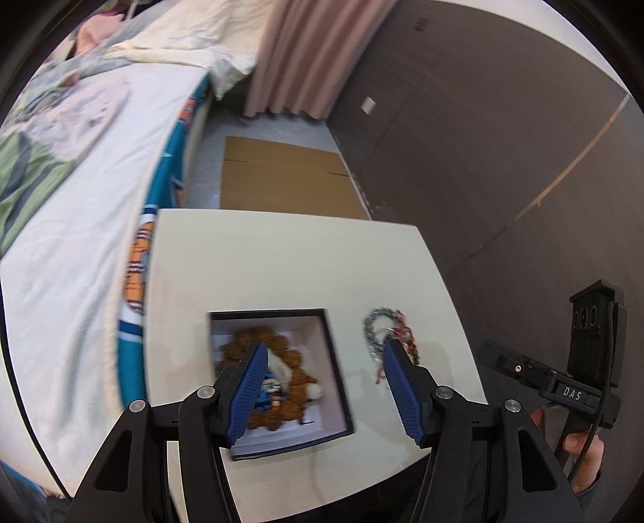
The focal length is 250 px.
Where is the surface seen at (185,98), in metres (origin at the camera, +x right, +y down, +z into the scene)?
(-0.351, -0.462, 0.430)

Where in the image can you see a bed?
[80,181]

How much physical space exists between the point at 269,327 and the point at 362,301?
141 millimetres

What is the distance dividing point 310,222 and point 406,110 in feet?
3.141

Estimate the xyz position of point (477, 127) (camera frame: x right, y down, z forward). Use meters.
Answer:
(0.526, -0.517, 0.604)

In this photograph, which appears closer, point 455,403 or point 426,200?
point 455,403

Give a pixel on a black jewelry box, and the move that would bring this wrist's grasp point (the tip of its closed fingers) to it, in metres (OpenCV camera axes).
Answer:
[334,362], offset (0.009, 0.038, 0.076)

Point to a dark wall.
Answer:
(503,141)

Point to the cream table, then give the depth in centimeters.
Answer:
(281, 266), 29.9 centimeters

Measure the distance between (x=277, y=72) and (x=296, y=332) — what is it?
150.7 centimetres

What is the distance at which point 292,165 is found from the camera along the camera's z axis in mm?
1157

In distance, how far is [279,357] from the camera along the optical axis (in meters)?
0.218

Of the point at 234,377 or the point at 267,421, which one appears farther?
the point at 267,421

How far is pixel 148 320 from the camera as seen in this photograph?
0.657 feet

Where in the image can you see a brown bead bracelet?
(294, 362)

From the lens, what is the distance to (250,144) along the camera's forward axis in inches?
44.59

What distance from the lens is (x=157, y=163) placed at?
302 mm

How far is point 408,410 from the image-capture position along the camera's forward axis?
0.076 meters

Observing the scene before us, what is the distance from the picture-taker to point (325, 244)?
0.345 metres

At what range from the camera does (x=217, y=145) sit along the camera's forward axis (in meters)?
1.038

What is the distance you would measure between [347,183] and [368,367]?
116.3cm

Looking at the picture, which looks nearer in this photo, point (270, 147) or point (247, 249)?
point (247, 249)
